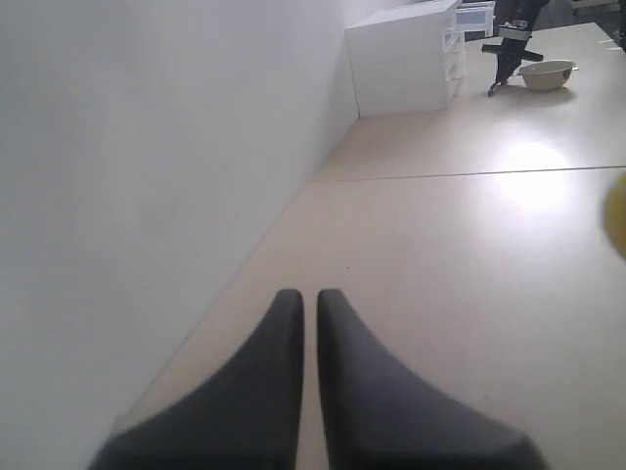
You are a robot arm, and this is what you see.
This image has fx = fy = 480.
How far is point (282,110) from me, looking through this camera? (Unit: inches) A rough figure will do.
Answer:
Roughly 33 inches
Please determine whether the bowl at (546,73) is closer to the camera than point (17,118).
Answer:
Nope
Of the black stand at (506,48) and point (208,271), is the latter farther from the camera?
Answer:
Nope
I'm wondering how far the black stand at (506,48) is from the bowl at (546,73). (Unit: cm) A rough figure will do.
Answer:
Roughly 14 centimetres
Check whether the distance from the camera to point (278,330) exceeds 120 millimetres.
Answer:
Nope
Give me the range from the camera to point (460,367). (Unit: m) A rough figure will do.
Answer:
Roughly 0.47 metres
